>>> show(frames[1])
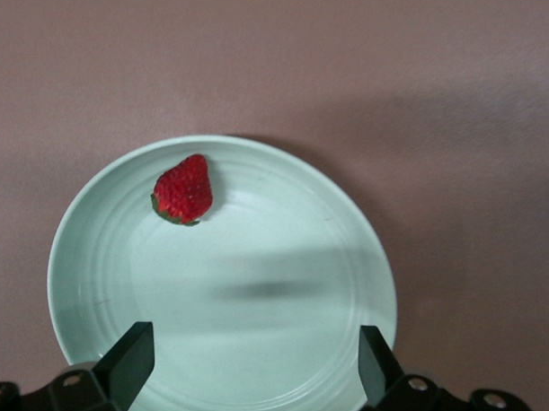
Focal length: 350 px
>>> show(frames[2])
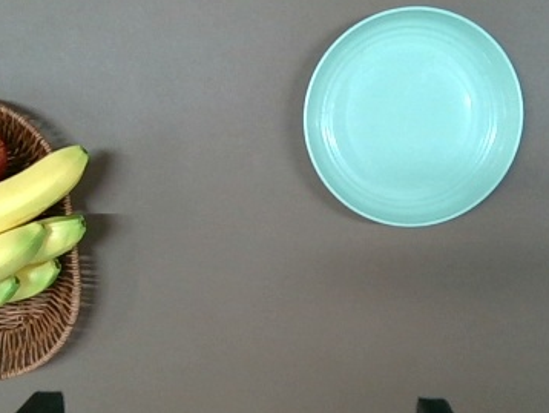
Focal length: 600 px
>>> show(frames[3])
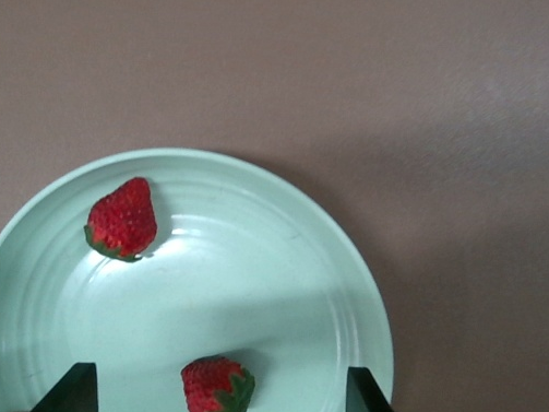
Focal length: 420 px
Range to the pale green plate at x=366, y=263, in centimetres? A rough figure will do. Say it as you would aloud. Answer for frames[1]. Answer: Nineteen centimetres
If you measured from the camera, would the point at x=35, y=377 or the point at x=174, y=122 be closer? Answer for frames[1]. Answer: The point at x=174, y=122
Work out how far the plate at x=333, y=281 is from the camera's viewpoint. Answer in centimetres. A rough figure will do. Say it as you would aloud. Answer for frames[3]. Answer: Twenty centimetres
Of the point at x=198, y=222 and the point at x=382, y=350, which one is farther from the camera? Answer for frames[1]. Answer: The point at x=198, y=222
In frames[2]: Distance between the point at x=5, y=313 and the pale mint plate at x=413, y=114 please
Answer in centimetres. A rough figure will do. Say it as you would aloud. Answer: Forty-five centimetres
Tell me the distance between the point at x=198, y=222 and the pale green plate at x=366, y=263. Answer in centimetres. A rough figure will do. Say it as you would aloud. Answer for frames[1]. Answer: Ten centimetres
